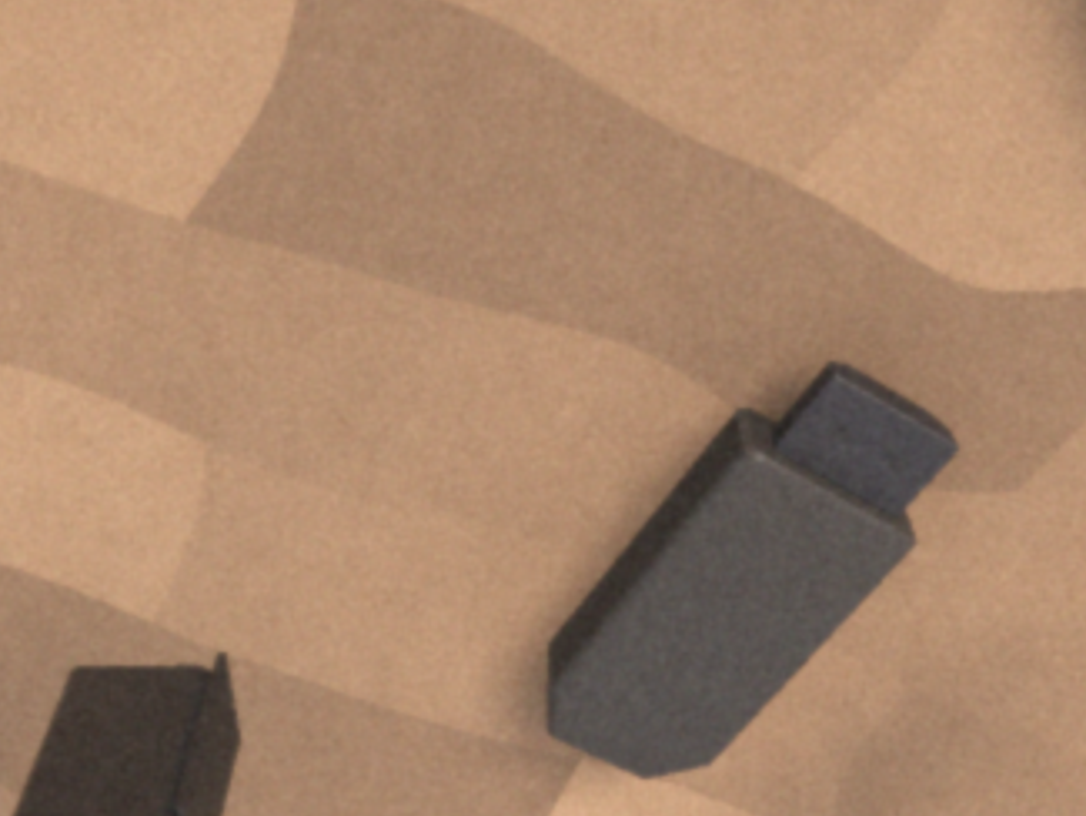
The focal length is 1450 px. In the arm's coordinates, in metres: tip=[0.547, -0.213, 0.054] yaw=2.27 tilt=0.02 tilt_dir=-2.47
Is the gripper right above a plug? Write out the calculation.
Plug: at (743, 573)
Where the gripper would land: (735, 548)
Error right in the picture ≈ 0.001 m
Error up in the picture ≈ -0.003 m
Picture right, in the arm's axes = (cos(yaw), sin(yaw)) = (cos(2.27), sin(2.27)) = (-0.644, 0.765)
Picture up, in the arm's axes = (-sin(yaw), cos(yaw)) = (-0.765, -0.644)
Move = error right × picture right + error up × picture up = 0.001 × (-0.644, 0.765) + (-0.003) × (-0.765, -0.644) = (0.002, 0.003) m
Goal = tip + move = (0.547, -0.213) + (0.002, 0.003) = (0.549, -0.210) m
Distance to move = √(0.002² + 0.003²) = 0.004 m
Lined up (within 0.02 m)? 0.004 < 0.02, so yes
